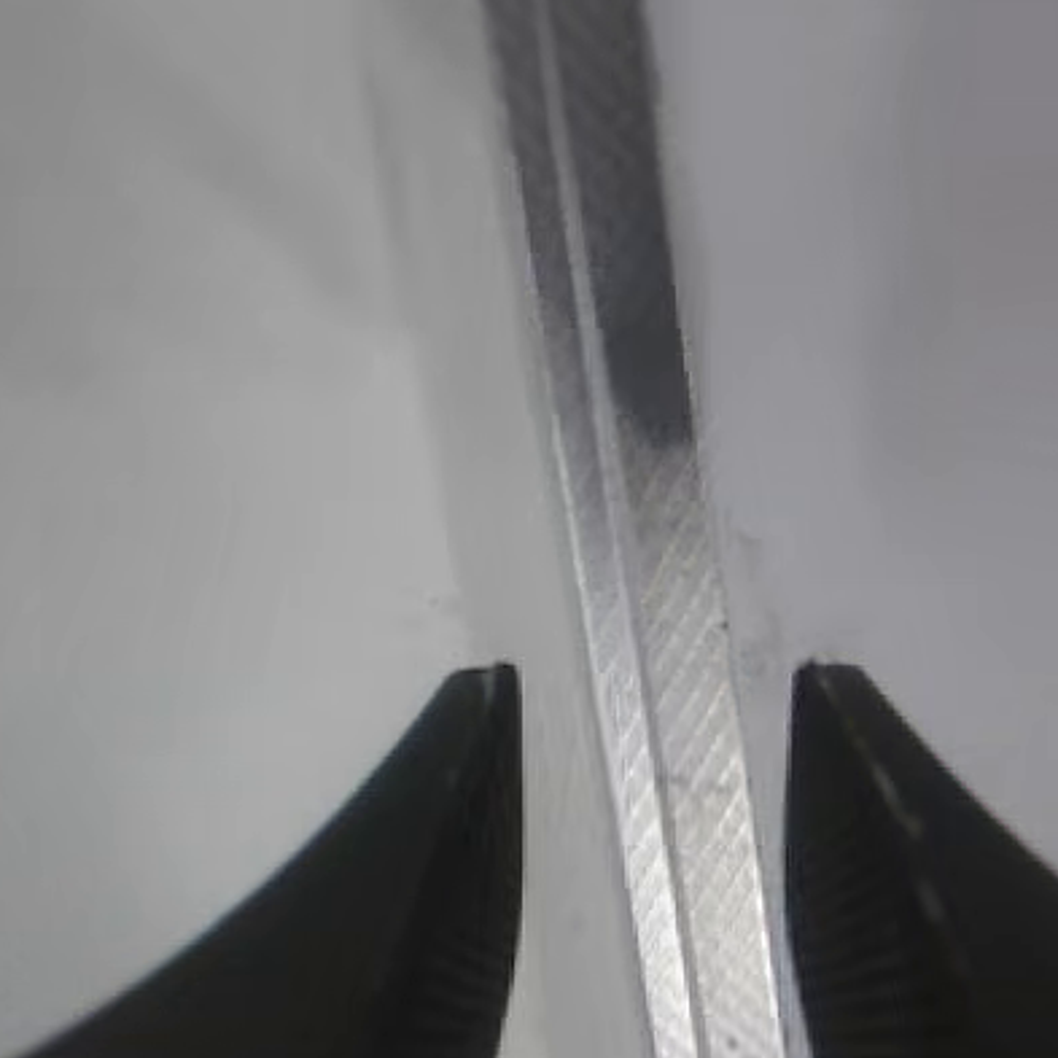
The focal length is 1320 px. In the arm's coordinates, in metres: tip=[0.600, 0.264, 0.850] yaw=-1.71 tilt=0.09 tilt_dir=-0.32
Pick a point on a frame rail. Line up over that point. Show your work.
Frame rail: at (633, 620)
Going straight down, the gripper lands at: (651, 591)
Offset right in the picture ≈ -0.003 m
Offset up in the picture ≈ -0.003 m
Picture right, in the arm's axes = (cos(yaw), sin(yaw)) = (cos(-1.71), sin(-1.71)) = (-0.139, -0.990)
Picture up, in the arm's axes = (-sin(yaw), cos(yaw)) = (0.990, -0.139)
Move = offset right × picture right + offset up × picture up = -0.003 × (-0.139, -0.990) + (-0.003) × (0.990, -0.139) = (-0.003, 0.003) m
Goal = tip + move = (0.600, 0.264) + (-0.003, 0.003) = (0.597, 0.267) m
Distance to move = √((-0.003)² + 0.003²) = 0.004 m
Lined up to begin with (within 0.02 m)? 0.004 < 0.02, so yes
